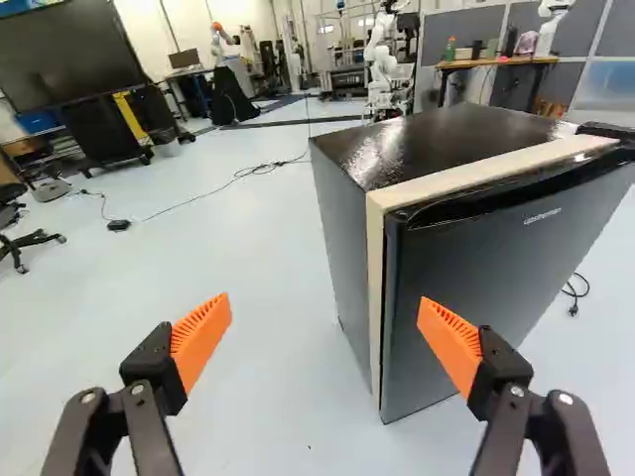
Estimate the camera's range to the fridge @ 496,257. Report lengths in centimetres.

36.6 cm

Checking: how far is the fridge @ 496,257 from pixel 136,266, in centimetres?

193.1 cm

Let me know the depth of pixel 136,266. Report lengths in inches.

60.7 in

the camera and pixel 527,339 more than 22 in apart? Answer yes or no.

yes

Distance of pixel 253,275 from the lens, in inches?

52.8 in

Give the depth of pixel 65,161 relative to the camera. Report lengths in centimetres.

367.3 cm

